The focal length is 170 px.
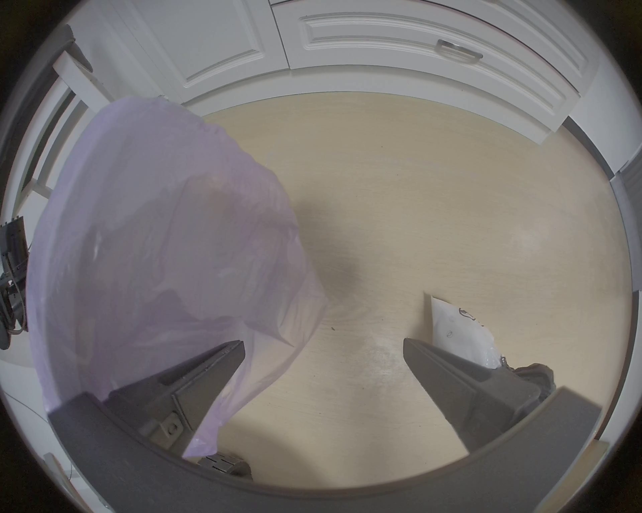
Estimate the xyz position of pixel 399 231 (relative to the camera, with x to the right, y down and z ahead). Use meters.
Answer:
(0.119, -0.038, 0.247)

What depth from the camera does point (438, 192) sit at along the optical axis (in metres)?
0.252

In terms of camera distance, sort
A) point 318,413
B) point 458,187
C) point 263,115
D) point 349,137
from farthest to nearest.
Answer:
1. point 263,115
2. point 349,137
3. point 458,187
4. point 318,413

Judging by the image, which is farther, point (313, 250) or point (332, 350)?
point (313, 250)

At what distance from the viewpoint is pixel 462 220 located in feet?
0.768

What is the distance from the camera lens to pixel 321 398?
204mm

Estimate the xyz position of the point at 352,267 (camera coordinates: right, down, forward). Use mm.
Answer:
(46, 15, 245)

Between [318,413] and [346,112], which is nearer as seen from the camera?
[318,413]

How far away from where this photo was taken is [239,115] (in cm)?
39.9

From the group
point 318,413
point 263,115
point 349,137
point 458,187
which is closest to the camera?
point 318,413

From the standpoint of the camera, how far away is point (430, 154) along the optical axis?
0.272 metres

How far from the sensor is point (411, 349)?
83 millimetres

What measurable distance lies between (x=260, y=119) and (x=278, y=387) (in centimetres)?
59.0

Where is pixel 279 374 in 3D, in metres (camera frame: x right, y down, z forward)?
(-0.061, 0.173, 0.222)

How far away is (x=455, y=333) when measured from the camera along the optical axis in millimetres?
157

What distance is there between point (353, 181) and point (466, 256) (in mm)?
222

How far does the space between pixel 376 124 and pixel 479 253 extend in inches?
12.88

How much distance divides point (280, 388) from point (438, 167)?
0.461 metres

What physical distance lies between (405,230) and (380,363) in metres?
0.194

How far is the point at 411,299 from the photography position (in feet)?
0.726

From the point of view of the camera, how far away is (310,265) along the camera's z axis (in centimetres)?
25.6

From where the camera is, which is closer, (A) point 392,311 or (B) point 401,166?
(A) point 392,311

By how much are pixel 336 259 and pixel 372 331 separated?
0.113 m
